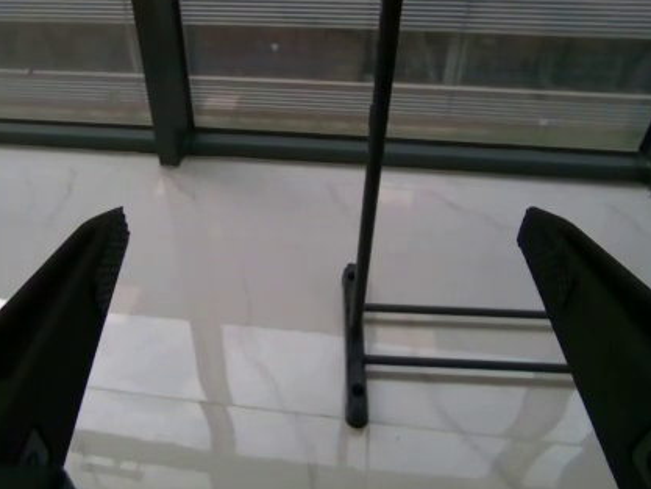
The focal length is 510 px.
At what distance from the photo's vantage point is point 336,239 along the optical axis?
146.6 centimetres

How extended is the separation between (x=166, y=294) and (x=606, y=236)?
1.25m

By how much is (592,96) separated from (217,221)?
1.28 meters

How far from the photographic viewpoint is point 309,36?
1648mm

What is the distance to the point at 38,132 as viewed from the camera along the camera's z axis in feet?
5.85

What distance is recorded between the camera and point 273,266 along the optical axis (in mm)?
1358

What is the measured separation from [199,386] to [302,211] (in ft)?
2.26

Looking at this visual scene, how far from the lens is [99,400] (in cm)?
98.9

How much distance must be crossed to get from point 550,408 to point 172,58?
1428 mm

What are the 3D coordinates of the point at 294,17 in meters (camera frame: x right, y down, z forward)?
(-0.103, -0.726, 1.614)

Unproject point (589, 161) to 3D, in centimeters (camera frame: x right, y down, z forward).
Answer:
(87.0, -27.7, 177.3)

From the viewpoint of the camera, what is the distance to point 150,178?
166.9cm

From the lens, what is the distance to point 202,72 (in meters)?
1.74

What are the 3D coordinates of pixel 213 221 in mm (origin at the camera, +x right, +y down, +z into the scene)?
(-338, -70, 1498)

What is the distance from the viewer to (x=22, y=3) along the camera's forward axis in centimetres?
160.8

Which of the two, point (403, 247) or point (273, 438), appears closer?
point (273, 438)

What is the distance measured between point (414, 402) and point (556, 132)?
1.21 meters

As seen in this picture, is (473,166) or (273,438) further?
(473,166)

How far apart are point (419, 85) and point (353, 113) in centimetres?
23.6

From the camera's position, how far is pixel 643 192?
5.671ft
